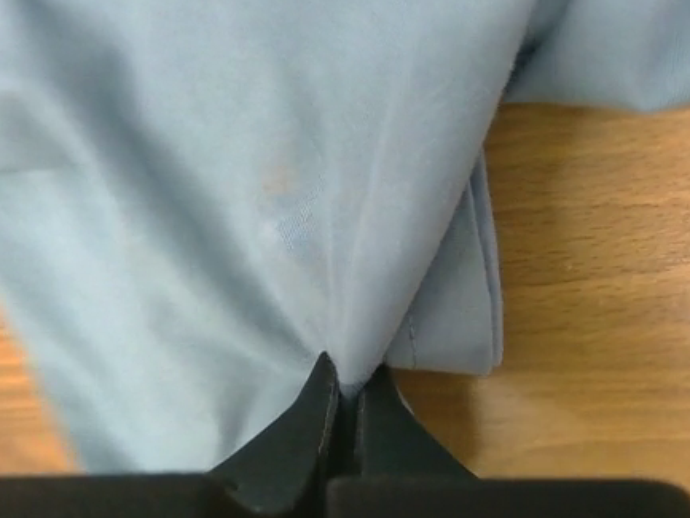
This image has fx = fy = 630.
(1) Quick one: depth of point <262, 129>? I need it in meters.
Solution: 0.176
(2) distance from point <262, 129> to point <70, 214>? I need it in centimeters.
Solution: 8.3
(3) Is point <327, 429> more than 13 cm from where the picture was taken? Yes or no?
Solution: no
